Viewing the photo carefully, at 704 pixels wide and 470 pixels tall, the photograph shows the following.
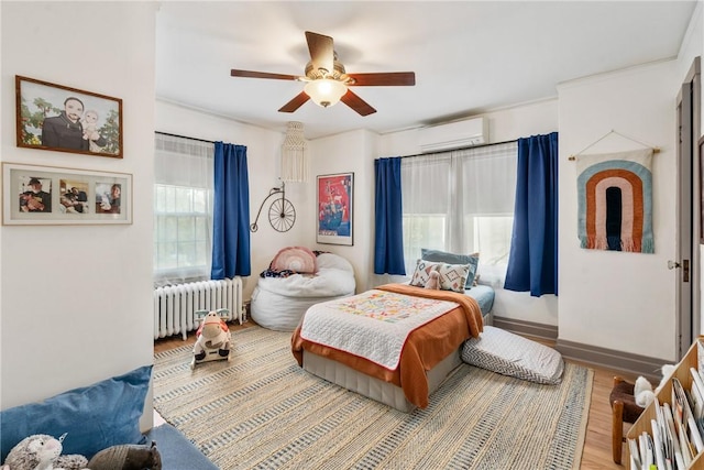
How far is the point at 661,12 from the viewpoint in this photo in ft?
6.88

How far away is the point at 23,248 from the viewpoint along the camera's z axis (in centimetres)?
123

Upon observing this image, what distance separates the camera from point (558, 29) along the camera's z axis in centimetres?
227

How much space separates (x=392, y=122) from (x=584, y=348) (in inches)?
132

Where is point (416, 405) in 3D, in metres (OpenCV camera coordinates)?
(0.45, 1.19, 2.26)

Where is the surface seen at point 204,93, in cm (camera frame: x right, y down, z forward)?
(-156, -150, 343)

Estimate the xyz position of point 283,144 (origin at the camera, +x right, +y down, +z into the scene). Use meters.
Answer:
(-0.99, -1.29, 4.65)

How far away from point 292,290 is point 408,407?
211 centimetres

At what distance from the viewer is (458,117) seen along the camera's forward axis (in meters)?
4.14

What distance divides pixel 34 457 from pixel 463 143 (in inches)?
166

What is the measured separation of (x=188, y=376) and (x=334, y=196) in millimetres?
3105

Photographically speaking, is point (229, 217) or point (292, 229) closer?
point (229, 217)

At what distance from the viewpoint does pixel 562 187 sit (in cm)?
319

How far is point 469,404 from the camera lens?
7.80 ft

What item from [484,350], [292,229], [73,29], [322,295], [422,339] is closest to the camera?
[73,29]

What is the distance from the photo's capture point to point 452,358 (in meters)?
2.88

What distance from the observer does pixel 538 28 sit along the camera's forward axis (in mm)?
2260

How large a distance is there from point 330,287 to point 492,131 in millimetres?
2768

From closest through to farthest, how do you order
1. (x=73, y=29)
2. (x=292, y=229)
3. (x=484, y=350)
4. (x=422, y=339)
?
(x=73, y=29) < (x=422, y=339) < (x=484, y=350) < (x=292, y=229)

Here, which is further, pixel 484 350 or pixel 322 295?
pixel 322 295

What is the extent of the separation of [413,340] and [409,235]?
2515 millimetres

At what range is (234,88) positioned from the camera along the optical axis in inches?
130

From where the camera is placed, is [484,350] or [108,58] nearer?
[108,58]
